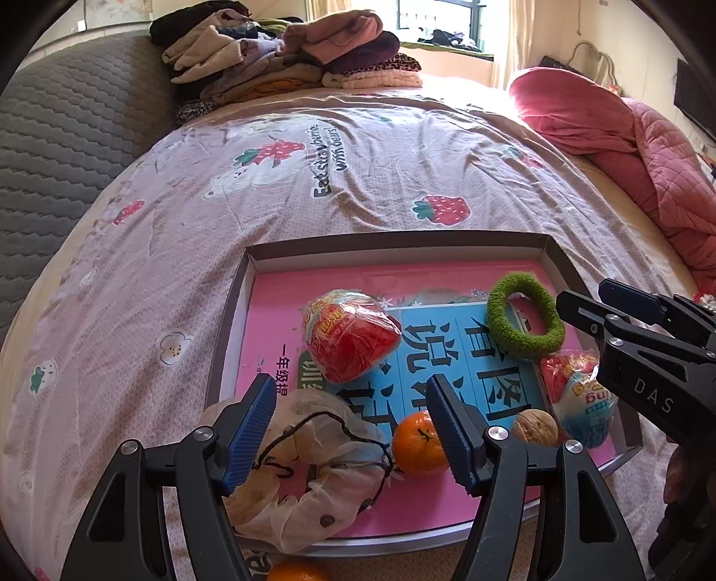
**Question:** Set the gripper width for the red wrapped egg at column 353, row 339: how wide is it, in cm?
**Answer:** About 5.0 cm.

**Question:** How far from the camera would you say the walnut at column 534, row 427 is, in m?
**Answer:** About 0.129 m.

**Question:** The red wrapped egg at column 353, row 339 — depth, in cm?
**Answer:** About 14.8 cm.

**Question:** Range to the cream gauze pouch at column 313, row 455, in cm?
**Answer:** About 13.1 cm.

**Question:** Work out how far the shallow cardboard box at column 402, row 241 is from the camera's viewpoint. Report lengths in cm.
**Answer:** About 23.7 cm.

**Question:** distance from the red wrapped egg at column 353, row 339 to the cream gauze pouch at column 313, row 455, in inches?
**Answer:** About 2.7 in.

